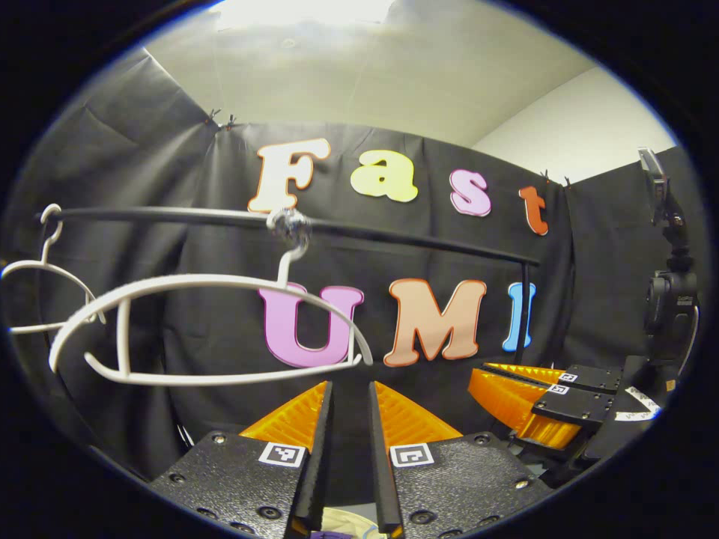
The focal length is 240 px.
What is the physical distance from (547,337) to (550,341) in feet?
0.074

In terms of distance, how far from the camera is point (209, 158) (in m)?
0.711

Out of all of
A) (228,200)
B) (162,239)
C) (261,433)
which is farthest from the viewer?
(228,200)

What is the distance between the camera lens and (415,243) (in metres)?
0.276

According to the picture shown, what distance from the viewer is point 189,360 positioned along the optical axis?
1.851ft

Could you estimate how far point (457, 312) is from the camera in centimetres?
64.8

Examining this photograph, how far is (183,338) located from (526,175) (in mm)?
1572

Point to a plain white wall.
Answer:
[572, 127]

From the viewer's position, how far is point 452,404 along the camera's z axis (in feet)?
2.064

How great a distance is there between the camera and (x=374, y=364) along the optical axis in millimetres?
624

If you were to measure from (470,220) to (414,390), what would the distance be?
650mm

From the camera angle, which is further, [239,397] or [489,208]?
[489,208]

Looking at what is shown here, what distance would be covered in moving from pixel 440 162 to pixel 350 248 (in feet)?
1.695

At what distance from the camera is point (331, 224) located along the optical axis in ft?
0.780

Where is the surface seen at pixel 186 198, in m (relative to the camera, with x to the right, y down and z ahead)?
(-0.595, -0.281, 0.634)

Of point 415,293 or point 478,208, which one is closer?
point 415,293

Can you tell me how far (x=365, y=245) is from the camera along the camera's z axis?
0.656m

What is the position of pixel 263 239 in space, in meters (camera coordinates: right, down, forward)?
(-0.280, -0.101, 0.654)
